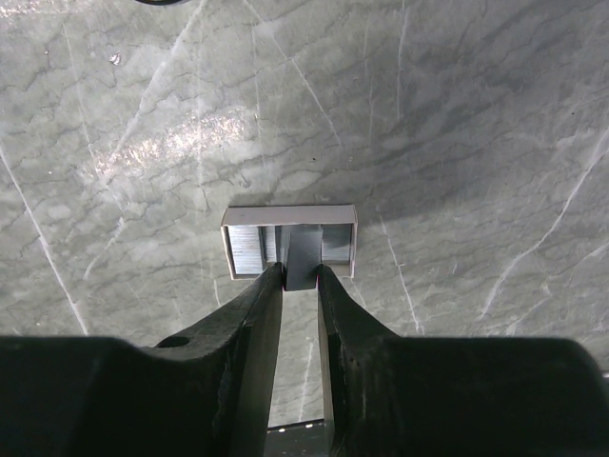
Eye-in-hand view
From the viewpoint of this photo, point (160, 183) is 5.9 inches away.
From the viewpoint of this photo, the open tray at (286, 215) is 5.9 inches away.
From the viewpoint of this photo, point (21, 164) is 5.7 inches away.
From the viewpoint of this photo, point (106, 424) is 1.2 inches away.
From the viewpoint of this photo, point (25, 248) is 6.7 inches away.
